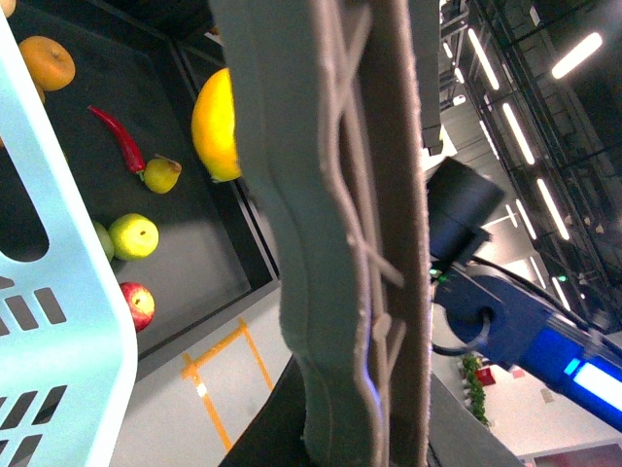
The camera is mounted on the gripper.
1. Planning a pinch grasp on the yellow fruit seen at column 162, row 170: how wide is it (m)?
Roughly 0.06 m
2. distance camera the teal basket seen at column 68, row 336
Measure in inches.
Roughly 9 in
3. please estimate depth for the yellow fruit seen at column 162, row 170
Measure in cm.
Roughly 77 cm
